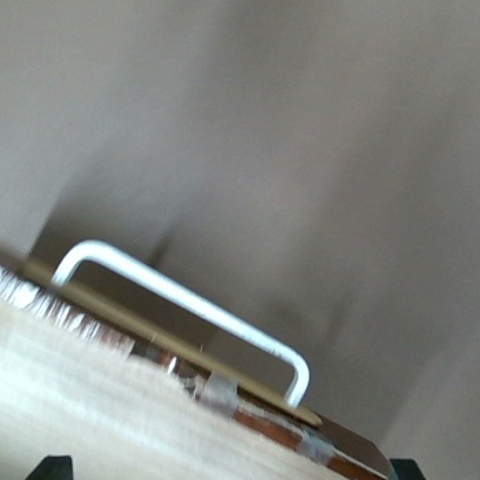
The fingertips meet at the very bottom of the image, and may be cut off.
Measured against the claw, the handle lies left.
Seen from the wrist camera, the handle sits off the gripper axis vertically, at 0.051 meters up.
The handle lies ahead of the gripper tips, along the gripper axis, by 0.209 meters.
